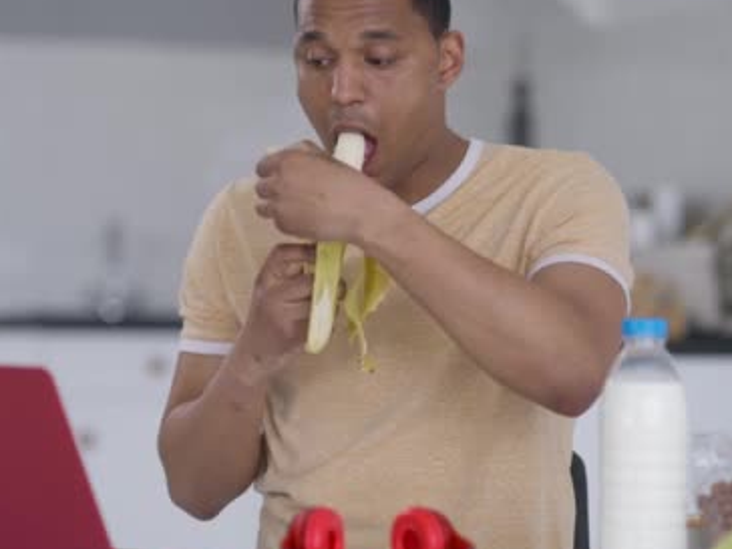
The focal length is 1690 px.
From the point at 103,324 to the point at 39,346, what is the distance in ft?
0.49

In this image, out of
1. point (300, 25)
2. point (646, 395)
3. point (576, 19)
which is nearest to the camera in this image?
point (646, 395)

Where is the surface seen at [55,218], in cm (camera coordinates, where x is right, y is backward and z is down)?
(-81, -438, -15)

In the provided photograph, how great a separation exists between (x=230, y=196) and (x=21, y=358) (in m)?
1.93

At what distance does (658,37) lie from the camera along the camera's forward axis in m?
3.65

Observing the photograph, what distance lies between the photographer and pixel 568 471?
1.72 m

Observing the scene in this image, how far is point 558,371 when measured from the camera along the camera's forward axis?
1451 millimetres

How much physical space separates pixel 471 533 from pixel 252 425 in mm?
235

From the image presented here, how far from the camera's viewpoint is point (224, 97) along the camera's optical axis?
4493mm

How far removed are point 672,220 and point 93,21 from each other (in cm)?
179

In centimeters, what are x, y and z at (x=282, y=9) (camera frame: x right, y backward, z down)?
(-23, -459, -72)

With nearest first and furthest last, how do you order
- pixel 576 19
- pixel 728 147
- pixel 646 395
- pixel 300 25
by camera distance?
pixel 646 395
pixel 300 25
pixel 728 147
pixel 576 19

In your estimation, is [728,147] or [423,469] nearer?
[423,469]

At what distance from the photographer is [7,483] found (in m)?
1.24

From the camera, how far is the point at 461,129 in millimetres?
4520

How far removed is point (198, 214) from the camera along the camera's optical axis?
4.46 meters

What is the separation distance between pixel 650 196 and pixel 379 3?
6.61 ft

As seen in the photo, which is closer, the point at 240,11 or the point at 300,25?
the point at 300,25

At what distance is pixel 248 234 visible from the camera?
179 centimetres

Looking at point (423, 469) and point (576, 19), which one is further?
point (576, 19)

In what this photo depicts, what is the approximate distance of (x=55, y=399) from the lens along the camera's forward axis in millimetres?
1193

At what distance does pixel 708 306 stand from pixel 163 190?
1.69 metres

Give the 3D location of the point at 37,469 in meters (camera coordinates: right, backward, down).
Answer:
(-0.24, -1.23, 0.14)
